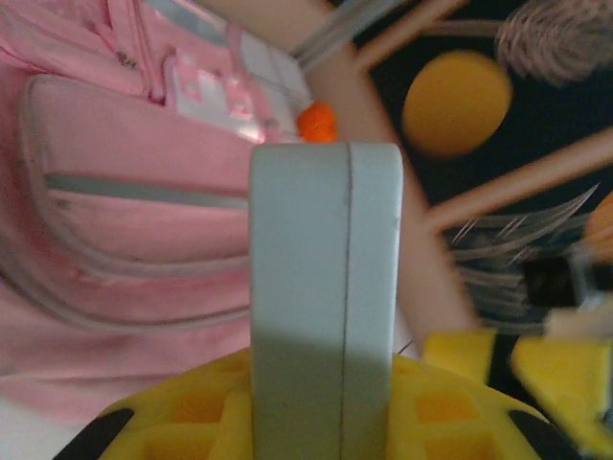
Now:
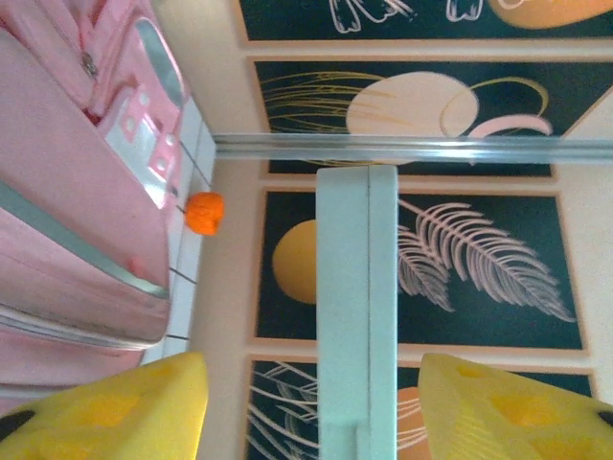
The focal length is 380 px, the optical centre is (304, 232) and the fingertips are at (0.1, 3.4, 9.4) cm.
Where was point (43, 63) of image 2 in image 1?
[89, 81]
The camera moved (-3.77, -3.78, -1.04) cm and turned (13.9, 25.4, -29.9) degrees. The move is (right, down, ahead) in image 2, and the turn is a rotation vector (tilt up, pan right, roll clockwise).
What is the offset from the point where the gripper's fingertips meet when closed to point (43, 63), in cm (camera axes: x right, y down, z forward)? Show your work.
In image 1: (89, 81)
Lens distortion: small
Corrected for the turn = (89, 81) rotated by (-13.9, -25.4, 29.9) degrees = (-39, -12)
Disparity in x = -39 − 43 = -82 px
Pixels from centre = -39 − 304 = -343 px
Depth = (focal length × move right − pixels from centre × move ahead) ÷ disparity = (380 × (-3.77) − (-343) × (-1.04)) ÷ (-82) = (-1432.6 − 356.72) ÷ (-82) = -1789.32 ÷ (-82) = 21.8 cm
Right of the camera ≈ -15.2 cm
Down from the camera ≈ -9.8 cm
Offset = (right, down, depth) − fingertips = (-15.2, -9.8, 21.8) − (0.1, 3.4, 9.4) = (-15.3, -13.2, 12.4) cm
Would the fingertips close on that exact spot? no
